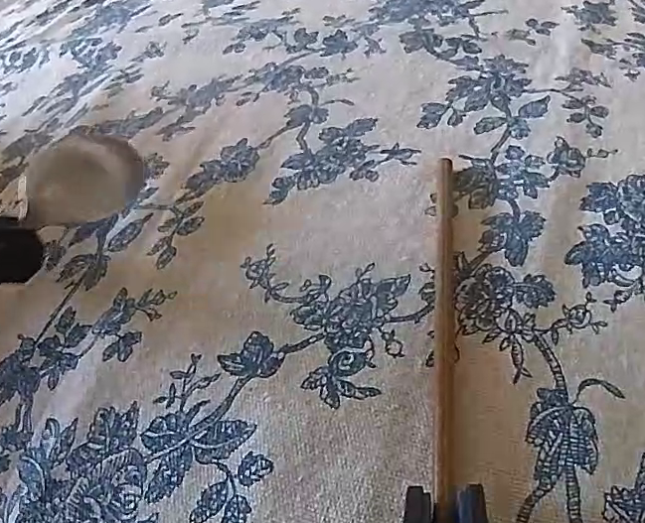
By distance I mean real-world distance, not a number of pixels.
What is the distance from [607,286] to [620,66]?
0.143 metres

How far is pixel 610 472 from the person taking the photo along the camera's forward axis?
0.120 meters

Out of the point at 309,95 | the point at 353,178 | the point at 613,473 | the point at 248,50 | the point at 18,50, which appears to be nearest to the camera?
the point at 613,473

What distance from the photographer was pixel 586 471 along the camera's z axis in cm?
12.2

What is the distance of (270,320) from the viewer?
17.1 cm

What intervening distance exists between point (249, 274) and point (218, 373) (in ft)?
0.118

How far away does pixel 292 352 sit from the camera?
6.37 inches

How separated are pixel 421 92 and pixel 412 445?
6.31 inches

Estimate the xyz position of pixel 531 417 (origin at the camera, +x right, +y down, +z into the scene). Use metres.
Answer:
(0.049, 0.036, 0.135)

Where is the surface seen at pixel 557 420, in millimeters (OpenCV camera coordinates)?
(55, 37, 133)

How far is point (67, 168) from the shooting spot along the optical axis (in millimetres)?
212

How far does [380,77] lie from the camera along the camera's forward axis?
0.857 ft

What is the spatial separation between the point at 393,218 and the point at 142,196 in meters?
0.099

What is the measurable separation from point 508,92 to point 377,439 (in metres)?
0.163

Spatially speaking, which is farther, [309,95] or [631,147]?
[309,95]

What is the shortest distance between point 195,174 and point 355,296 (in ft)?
0.308

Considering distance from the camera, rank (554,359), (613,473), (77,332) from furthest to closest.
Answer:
(77,332)
(554,359)
(613,473)

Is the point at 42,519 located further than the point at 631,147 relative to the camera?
No

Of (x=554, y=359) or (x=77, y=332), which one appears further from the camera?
(x=77, y=332)

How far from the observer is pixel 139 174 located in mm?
227

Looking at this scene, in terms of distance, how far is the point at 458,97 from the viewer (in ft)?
0.788

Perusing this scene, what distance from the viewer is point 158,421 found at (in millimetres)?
154

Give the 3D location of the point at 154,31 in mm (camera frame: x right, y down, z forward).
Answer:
(-109, -146, 359)
